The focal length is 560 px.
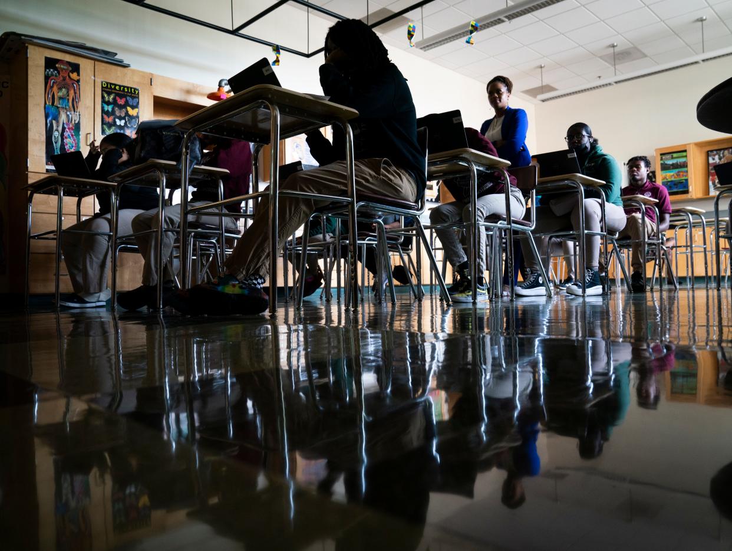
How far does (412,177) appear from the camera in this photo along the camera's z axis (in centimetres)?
227

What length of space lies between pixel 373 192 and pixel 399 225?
1.93m

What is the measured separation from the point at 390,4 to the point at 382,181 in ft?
18.6

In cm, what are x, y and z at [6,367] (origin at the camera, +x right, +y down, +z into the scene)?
(-42, 11, 66)

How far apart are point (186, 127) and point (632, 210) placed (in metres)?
4.26

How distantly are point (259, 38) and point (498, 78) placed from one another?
4.00 m

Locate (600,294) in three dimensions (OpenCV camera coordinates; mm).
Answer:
(1549, 123, 3719)

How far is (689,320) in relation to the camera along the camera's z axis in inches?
44.1

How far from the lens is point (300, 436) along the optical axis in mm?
283

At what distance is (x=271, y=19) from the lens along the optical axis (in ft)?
22.5

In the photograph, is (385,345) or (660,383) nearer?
(660,383)

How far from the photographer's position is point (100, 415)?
1.16ft

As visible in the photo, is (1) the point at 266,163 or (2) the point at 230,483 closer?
(2) the point at 230,483

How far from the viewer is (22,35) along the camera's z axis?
479cm

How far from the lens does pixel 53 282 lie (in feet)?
15.6

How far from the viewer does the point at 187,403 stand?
39 cm

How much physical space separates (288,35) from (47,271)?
163 inches

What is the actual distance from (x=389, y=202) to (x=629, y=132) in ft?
31.0

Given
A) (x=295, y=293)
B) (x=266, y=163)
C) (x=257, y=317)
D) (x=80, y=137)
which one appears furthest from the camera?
(x=266, y=163)

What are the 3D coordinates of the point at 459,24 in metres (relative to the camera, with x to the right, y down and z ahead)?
(1.25, -3.35, 7.52)

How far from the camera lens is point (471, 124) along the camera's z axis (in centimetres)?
1012

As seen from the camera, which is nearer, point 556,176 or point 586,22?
point 556,176

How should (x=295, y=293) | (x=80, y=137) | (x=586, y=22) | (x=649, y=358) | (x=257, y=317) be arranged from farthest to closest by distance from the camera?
(x=586, y=22), (x=80, y=137), (x=295, y=293), (x=257, y=317), (x=649, y=358)
